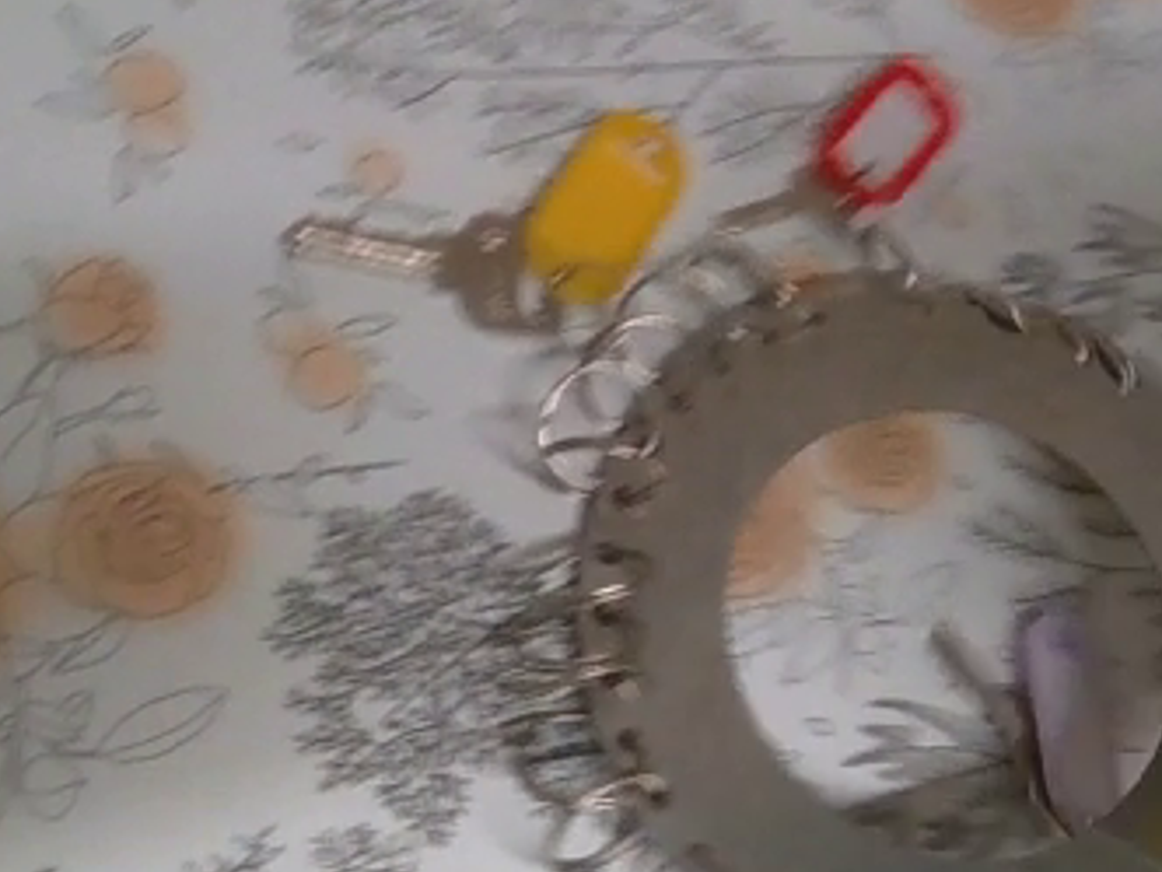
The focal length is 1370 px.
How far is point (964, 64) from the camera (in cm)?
31.9
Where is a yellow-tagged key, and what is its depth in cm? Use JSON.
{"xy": [603, 208], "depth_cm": 26.7}
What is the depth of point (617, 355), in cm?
26.3
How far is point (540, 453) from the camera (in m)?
0.252
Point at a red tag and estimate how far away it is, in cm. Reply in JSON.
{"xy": [904, 75], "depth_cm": 30.9}
